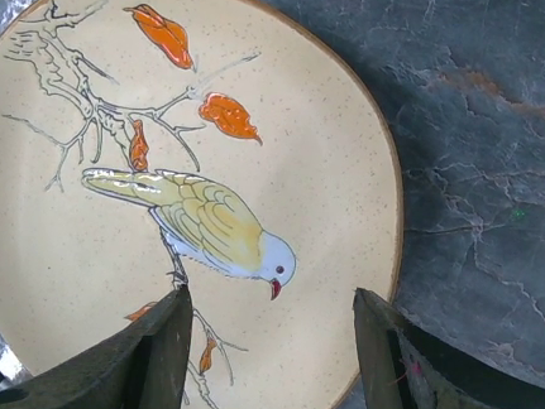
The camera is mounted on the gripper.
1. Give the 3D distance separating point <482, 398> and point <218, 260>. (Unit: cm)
Roughly 15.4 centimeters.
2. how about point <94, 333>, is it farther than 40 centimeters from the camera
No.
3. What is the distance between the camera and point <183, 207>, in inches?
Roughly 8.4 inches.
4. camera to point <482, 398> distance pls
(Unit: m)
Roughly 0.071 meters.
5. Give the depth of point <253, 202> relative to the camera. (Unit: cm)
Roughly 20.4 centimeters.
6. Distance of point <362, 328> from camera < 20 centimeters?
Yes.
